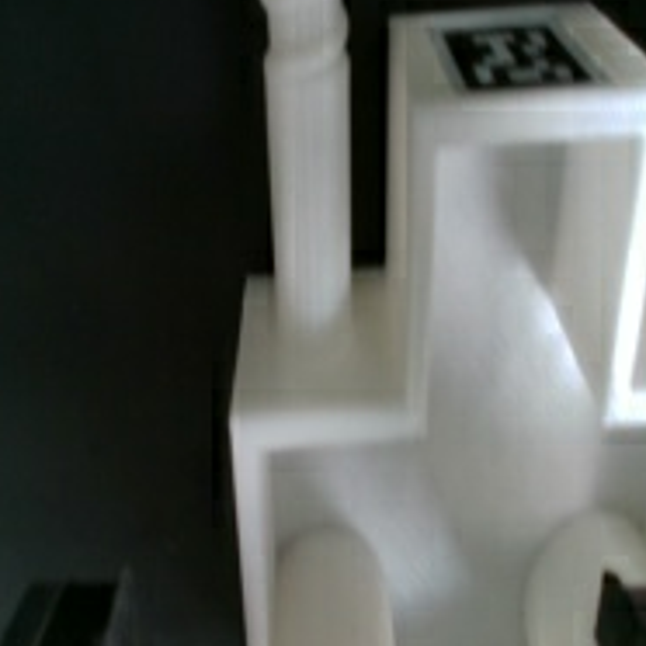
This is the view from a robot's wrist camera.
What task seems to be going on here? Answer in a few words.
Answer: Possibly assembling white furniture parts
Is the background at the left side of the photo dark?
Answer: Yes, the background on the left is nearly black.
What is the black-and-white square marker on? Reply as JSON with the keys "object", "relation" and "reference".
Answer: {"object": "black-and-white square marker", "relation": "on", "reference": "top of the taller white block"}
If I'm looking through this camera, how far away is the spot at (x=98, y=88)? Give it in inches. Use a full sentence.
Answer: From the lens, the spot at (x=98, y=88) is about 4.3 inches away.
